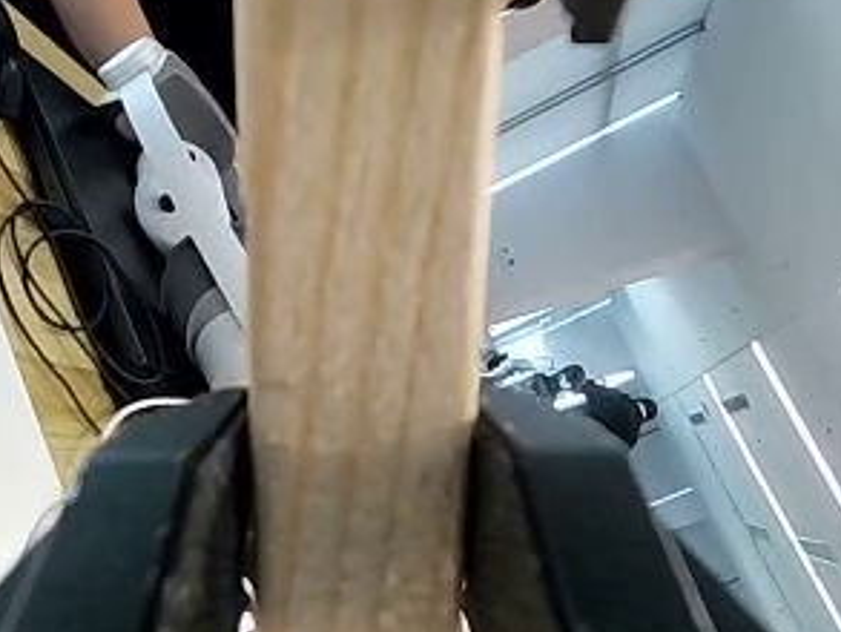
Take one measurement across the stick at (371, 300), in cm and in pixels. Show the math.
Physical size ≈ 2.2 cm
Edge pixels: (251, 302), (483, 299)
Apparent size = √((483 - 251)² + (302 - 299)²) = 232 px
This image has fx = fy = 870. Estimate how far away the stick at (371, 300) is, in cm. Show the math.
Distance from the camera = focal length × physical size / apparent size = 870 × 2.2 / 232 = 8.3 cm
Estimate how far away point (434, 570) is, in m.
0.090
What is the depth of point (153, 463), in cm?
7.9
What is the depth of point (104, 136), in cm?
64.2
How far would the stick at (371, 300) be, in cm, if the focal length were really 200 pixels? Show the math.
Distance from the camera = focal length × physical size / apparent size = 200 × 2.2 / 232 = 1.9 cm
